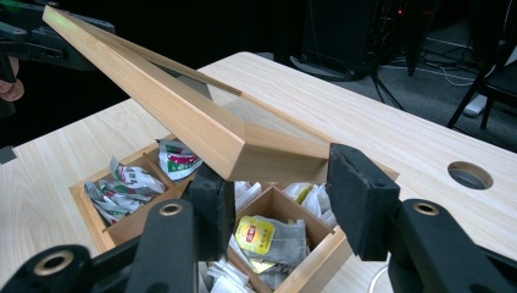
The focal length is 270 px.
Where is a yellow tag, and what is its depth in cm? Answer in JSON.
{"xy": [255, 230], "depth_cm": 23.4}
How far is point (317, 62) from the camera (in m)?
1.819
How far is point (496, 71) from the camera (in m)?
0.970
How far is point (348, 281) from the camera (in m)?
0.259
